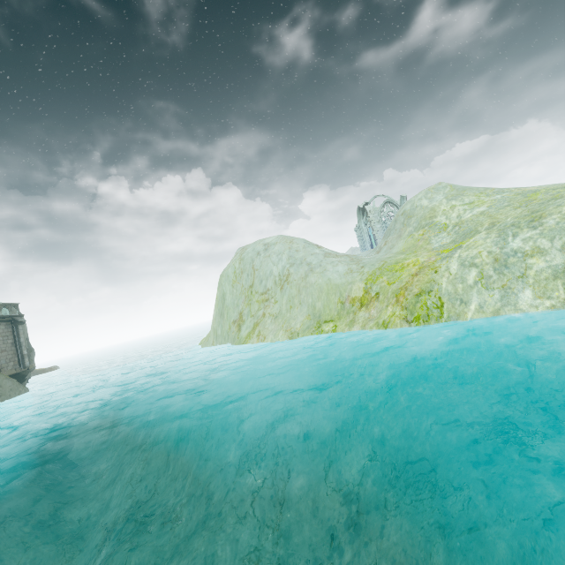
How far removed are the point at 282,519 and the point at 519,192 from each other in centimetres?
1894

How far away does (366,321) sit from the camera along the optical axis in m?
14.2

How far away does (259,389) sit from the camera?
47.5 ft

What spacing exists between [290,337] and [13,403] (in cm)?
2428

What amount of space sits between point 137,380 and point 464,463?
32802 mm

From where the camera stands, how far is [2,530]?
46.6ft

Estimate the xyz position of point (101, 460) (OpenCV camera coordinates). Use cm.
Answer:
(-1359, 1339, 2127)

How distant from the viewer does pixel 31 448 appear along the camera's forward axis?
21781 mm

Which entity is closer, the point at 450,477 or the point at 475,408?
the point at 450,477

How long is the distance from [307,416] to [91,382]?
40.2 m

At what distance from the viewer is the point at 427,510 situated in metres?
7.18

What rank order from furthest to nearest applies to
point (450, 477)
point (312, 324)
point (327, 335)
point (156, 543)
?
point (312, 324)
point (327, 335)
point (156, 543)
point (450, 477)

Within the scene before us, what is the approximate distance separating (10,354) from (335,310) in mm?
31657

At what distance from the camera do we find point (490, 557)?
5.64 metres

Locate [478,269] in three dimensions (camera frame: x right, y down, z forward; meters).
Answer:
(7.88, -0.51, 11.33)

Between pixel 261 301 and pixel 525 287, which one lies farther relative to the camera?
pixel 261 301

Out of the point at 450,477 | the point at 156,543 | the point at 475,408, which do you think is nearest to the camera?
the point at 450,477

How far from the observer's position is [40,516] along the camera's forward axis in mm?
15406

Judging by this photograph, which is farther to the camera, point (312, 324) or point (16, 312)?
point (16, 312)

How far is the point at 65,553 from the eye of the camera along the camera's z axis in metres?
13.9

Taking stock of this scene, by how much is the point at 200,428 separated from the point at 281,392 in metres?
5.11

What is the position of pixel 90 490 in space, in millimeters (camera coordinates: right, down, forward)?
(-12245, 13258, 18016)

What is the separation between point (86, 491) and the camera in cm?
1792
